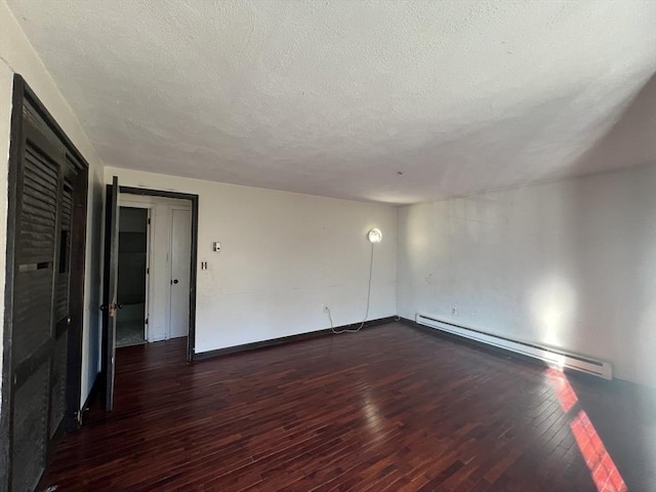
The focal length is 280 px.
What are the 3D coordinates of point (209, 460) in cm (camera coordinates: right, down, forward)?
(-84, 152, 198)

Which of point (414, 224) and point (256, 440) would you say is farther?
point (414, 224)

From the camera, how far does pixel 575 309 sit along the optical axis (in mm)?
3455

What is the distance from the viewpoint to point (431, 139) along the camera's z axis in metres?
2.32

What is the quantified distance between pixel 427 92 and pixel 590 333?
3623 millimetres

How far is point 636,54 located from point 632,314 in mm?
3012

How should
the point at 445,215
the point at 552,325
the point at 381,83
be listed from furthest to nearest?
the point at 445,215 → the point at 552,325 → the point at 381,83

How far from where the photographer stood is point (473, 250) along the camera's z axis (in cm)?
458

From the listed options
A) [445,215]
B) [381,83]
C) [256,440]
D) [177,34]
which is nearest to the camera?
[177,34]

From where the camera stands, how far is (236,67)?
1432 mm

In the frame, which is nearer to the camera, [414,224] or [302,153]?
[302,153]

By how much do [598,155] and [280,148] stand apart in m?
3.03

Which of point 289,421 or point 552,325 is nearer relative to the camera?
point 289,421

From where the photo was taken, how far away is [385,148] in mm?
2537

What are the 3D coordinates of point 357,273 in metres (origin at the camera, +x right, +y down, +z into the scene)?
(0.56, 0.52, 5.37)

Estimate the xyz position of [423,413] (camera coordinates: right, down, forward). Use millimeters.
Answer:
(885, 1547, 2586)

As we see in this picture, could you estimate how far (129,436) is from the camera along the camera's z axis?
2.22m

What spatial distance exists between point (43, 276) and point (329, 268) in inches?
149

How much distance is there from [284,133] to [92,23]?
1260mm

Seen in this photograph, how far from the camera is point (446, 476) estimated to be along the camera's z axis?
1873 mm

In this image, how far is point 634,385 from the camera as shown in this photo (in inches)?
118

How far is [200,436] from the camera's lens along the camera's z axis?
2240mm

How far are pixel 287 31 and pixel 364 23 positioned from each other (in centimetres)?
32
